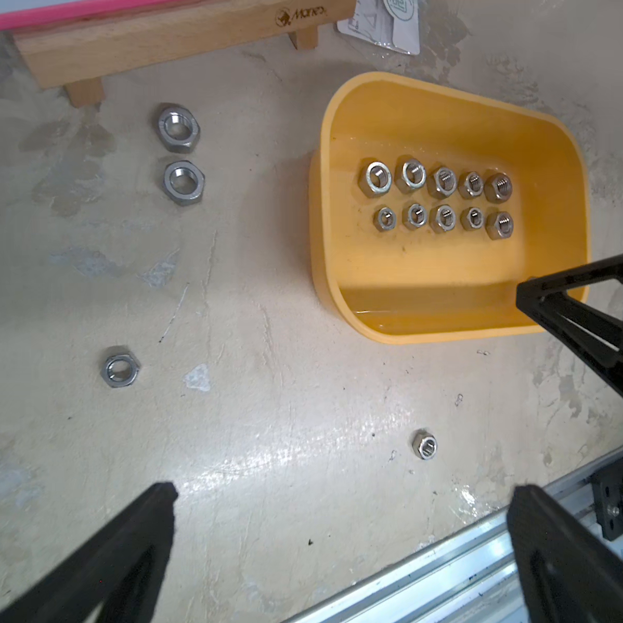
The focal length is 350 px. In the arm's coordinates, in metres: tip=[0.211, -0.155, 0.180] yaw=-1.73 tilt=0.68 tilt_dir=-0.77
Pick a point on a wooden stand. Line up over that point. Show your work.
Wooden stand: at (168, 37)
Where the gripper would land: (250, 395)
Error right in the image ≈ -0.054 m
Error up in the image ≈ 0.187 m
Image right, in the arm's axes = (cos(yaw), sin(yaw)) = (cos(-1.73), sin(-1.73)) = (-0.159, -0.987)
Image up, in the arm's axes = (-sin(yaw), cos(yaw)) = (0.987, -0.159)
Move = error right × image right + error up × image up = -0.054 × (-0.159, -0.987) + 0.187 × (0.987, -0.159) = (0.193, 0.024) m
Target = tip + move = (0.211, -0.155) + (0.193, 0.024) = (0.404, -0.131) m
Distance to move = √(0.193² + 0.024²) = 0.194 m
Already lined up (within 0.02 m)? 0.194 ≥ 0.02, so no
